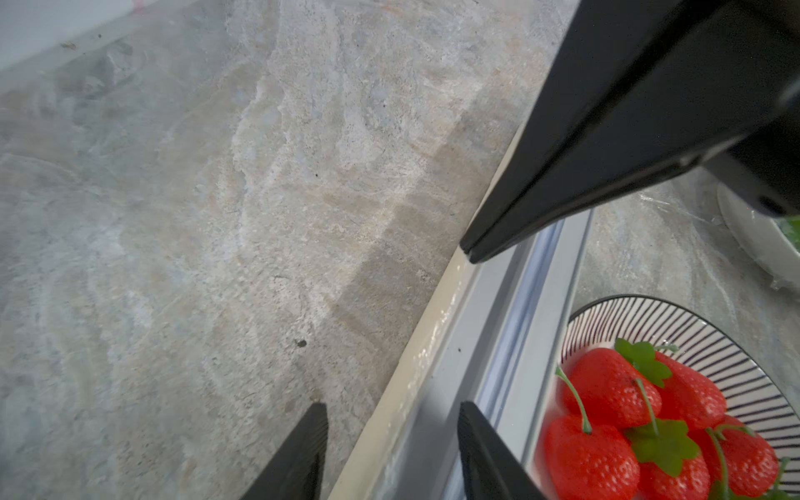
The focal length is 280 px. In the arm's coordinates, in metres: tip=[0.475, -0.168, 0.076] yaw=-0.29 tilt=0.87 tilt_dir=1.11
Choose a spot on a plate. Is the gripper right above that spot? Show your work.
Plate: at (637, 318)
Where the gripper would land: (372, 399)
Error right in the image ≈ 0.164 m
Error up in the image ≈ 0.041 m
Image right, in the arm's axes = (cos(yaw), sin(yaw)) = (cos(-0.29), sin(-0.29)) = (0.958, -0.286)
Image up, in the arm's axes = (-sin(yaw), cos(yaw)) = (0.286, 0.958)
Move = error right × image right + error up × image up = 0.164 × (0.958, -0.286) + 0.041 × (0.286, 0.958) = (0.169, -0.008) m
Target = tip + move = (0.475, -0.168) + (0.169, -0.008) = (0.644, -0.176) m
Distance to move = √(0.169² + (-0.008)²) = 0.169 m
Lined up (within 0.02 m)? 0.169 ≥ 0.02, so no
